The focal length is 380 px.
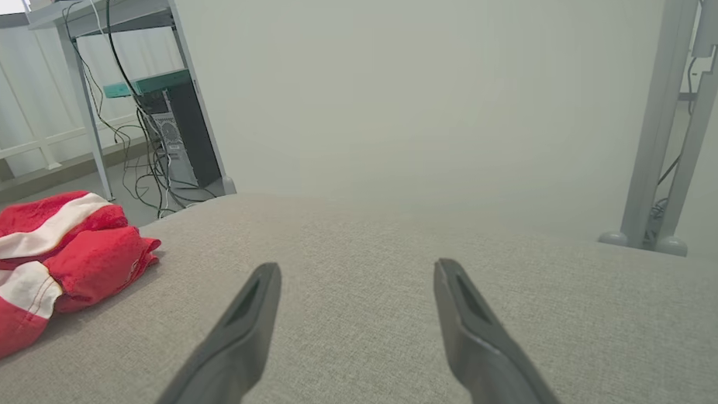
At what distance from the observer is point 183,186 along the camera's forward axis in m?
1.684

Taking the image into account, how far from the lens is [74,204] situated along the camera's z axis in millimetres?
372

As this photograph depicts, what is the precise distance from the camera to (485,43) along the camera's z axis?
580mm

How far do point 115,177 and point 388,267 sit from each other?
86.04 inches

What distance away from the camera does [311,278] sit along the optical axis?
12.59 inches

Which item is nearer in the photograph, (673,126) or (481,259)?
(481,259)

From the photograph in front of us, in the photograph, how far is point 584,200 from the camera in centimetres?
57.8

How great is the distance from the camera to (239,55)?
0.869 m

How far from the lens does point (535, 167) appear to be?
60.2cm

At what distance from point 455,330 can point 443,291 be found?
0.014 metres

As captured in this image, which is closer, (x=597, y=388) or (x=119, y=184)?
(x=597, y=388)

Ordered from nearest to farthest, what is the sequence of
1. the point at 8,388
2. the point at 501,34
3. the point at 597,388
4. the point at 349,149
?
1. the point at 597,388
2. the point at 8,388
3. the point at 501,34
4. the point at 349,149

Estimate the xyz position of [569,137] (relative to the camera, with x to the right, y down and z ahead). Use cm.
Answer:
(30.1, -9.1, 56.1)

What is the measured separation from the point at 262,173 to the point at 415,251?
71.1 cm

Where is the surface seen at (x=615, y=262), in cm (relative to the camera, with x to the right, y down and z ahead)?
(20.4, 4.8, 30.2)

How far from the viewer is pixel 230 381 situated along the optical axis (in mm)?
69

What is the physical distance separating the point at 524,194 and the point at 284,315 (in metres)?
0.483

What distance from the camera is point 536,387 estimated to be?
6.6 centimetres

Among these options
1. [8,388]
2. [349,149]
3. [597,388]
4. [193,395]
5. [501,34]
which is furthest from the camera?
[349,149]

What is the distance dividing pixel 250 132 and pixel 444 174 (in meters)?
0.502

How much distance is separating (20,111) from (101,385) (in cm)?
238.4

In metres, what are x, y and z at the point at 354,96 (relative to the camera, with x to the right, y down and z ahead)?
(-0.009, -0.196, 0.740)
